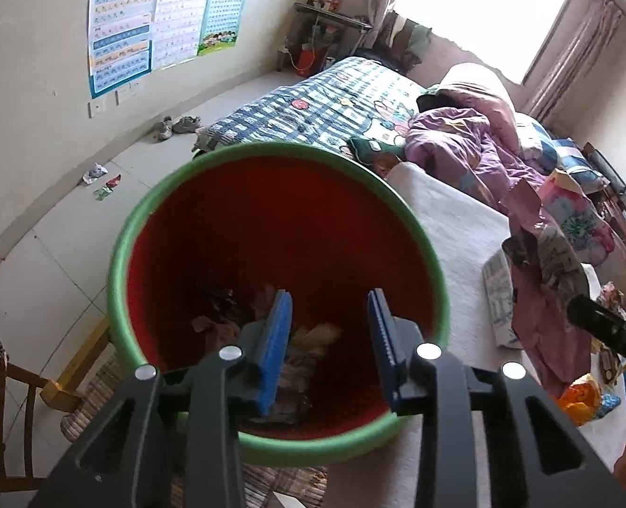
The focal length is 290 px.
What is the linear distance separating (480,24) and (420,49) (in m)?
0.682

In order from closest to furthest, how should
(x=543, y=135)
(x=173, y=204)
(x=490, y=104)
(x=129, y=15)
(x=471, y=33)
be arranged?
1. (x=173, y=204)
2. (x=129, y=15)
3. (x=490, y=104)
4. (x=543, y=135)
5. (x=471, y=33)

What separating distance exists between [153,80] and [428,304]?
1699 mm

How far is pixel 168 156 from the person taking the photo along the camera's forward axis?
135.4cm

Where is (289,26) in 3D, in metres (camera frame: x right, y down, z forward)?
(-0.252, -2.068, 2.047)

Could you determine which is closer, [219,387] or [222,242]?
[219,387]

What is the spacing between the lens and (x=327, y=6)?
2017 millimetres

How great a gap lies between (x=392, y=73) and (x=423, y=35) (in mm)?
775

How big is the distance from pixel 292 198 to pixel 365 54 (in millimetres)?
2566

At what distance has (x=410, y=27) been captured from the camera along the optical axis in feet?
6.377

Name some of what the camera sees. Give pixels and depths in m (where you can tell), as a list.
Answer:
- floor (51, 236)
- worktop (454, 230): 0.329 m
- bin (301, 243): 0.300 m

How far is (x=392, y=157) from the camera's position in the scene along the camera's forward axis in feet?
2.924

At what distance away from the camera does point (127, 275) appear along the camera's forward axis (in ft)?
0.495

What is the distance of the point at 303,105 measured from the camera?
3.515ft

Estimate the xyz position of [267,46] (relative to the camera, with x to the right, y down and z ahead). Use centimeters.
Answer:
(-42.5, -175.3, 199.1)

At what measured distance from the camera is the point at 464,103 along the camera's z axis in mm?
1266

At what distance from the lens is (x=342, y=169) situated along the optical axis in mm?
249

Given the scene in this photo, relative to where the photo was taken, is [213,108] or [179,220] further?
[213,108]
